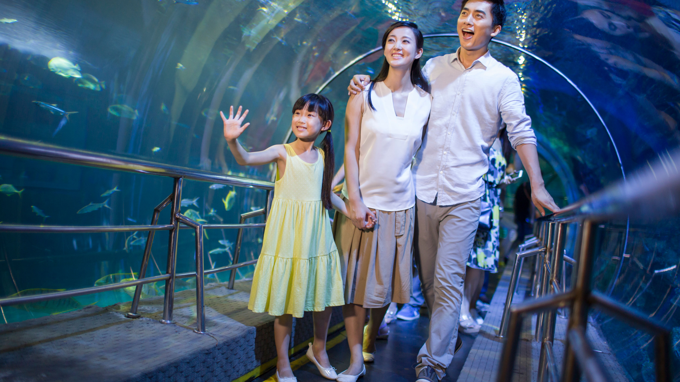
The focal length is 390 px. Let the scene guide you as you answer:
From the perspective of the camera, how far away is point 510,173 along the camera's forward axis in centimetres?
419

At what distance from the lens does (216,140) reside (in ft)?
25.5

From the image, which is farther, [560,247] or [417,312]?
[417,312]

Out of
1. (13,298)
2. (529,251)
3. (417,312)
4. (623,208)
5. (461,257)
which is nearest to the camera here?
(623,208)

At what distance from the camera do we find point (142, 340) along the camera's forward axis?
6.07ft

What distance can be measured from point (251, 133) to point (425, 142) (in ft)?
16.1

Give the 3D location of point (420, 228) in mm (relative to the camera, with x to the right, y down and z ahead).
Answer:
(499, 233, 2395)

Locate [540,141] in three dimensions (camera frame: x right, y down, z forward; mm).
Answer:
(5517, -1354, 10688)

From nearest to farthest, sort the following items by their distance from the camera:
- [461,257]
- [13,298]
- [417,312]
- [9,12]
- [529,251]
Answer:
[13,298]
[461,257]
[529,251]
[417,312]
[9,12]

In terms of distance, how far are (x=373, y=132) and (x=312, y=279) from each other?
0.90 m

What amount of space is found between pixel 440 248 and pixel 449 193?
327 millimetres

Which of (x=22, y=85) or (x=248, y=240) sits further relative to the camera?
(x=248, y=240)

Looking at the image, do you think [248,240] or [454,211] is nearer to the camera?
[454,211]

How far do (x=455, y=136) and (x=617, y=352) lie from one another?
2.15 meters

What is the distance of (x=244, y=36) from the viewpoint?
588 cm

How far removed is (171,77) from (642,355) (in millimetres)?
6658

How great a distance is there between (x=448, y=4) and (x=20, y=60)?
5.75 metres

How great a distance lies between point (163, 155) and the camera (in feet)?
22.0

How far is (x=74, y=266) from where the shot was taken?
798cm

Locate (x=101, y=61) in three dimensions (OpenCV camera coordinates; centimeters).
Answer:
(-352, -191, 573)

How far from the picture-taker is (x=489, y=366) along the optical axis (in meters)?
2.28

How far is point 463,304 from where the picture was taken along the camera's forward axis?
11.2ft

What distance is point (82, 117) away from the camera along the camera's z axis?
612 centimetres
